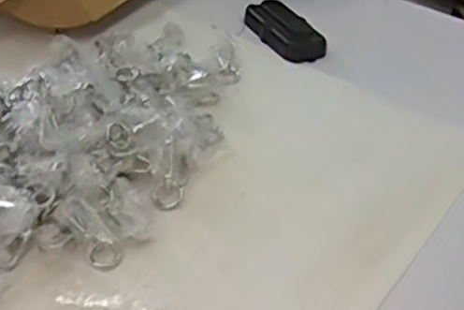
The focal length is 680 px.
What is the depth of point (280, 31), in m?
0.72
